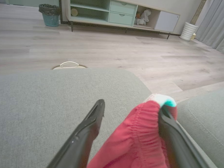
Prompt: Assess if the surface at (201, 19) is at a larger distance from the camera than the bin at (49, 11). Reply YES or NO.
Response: YES

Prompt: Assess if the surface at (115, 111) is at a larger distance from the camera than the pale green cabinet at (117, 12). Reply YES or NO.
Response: NO

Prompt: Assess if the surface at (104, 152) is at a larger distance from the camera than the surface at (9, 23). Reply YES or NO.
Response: NO

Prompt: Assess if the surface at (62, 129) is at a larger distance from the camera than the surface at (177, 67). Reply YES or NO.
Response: NO

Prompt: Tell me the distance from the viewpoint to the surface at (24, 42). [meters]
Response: 1.4 metres

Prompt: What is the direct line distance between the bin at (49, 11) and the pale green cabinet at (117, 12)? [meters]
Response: 0.9 metres

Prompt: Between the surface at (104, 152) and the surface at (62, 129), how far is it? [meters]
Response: 0.2 metres

